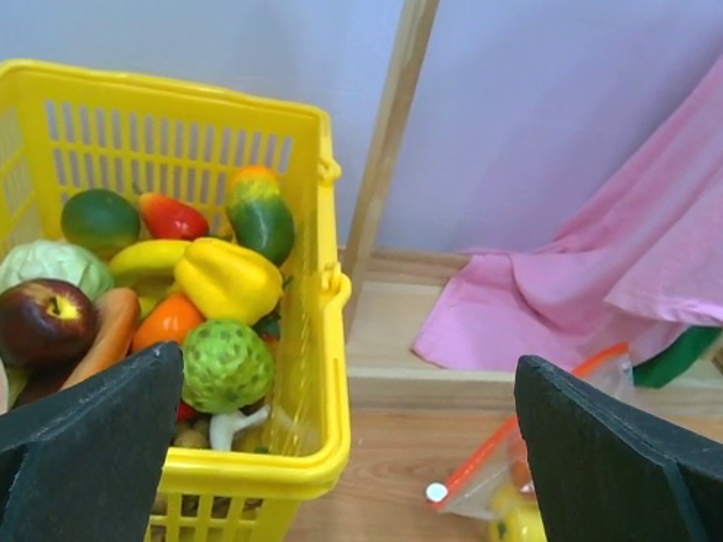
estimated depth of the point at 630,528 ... 8.7 cm
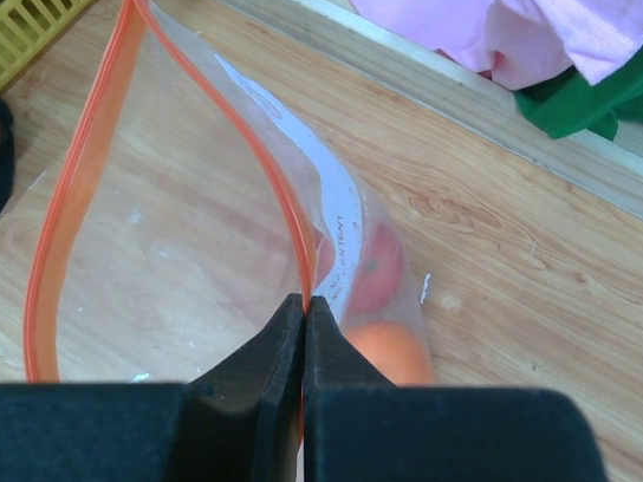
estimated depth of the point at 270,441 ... 5.5 cm
